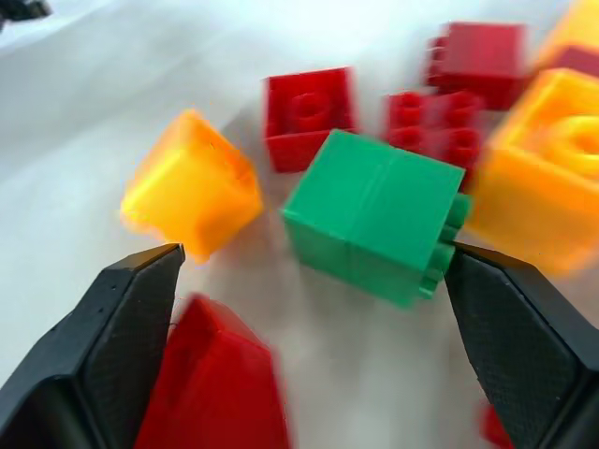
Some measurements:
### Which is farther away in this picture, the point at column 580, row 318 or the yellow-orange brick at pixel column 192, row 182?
The yellow-orange brick at pixel column 192, row 182

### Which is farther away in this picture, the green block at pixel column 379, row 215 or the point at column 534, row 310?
The green block at pixel column 379, row 215

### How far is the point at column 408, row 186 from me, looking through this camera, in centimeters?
About 9.3 cm

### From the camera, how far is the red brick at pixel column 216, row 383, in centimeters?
About 8.0 cm

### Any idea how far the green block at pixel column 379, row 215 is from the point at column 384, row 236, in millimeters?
About 6 mm

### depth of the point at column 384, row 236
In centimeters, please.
About 8.7 cm

